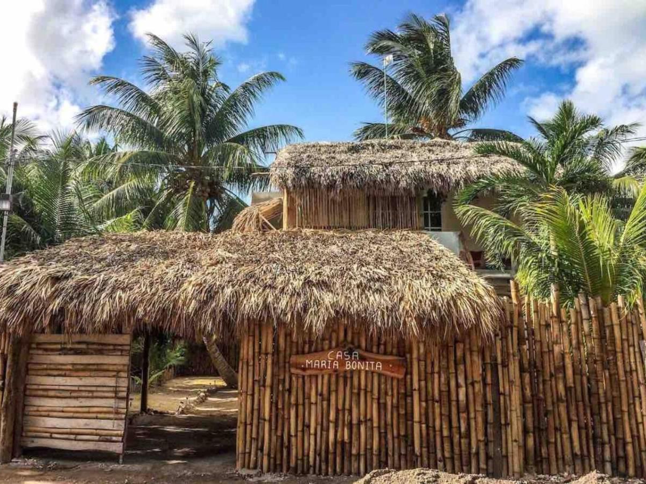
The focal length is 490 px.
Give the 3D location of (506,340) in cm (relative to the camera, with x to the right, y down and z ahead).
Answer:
(225, 120, 599)

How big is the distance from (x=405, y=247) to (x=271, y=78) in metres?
10.3

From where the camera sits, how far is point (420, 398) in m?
5.94

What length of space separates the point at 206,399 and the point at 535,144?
9927 millimetres

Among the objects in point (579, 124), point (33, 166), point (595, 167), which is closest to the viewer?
point (579, 124)

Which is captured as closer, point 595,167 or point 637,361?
point 637,361

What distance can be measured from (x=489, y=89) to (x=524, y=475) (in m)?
14.4

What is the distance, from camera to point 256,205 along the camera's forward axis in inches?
468

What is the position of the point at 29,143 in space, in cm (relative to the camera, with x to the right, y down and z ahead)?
(-837, -282, 1393)

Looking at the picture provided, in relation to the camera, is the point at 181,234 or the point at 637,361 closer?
the point at 637,361

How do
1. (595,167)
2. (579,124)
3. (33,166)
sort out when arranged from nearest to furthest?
(579,124), (595,167), (33,166)

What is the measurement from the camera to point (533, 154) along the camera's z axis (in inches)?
327

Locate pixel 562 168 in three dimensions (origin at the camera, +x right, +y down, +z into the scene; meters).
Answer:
(4.55, -1.40, 9.29)

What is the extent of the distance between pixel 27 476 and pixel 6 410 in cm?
96

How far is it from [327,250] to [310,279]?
106 centimetres

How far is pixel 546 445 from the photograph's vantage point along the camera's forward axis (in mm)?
5818

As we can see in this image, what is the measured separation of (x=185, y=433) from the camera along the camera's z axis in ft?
28.4

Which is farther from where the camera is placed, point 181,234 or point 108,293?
point 181,234

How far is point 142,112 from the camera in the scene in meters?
15.1

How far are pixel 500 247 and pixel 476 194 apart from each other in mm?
1632

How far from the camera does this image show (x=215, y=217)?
630 inches

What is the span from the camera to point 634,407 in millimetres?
5801

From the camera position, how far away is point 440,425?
5886 mm
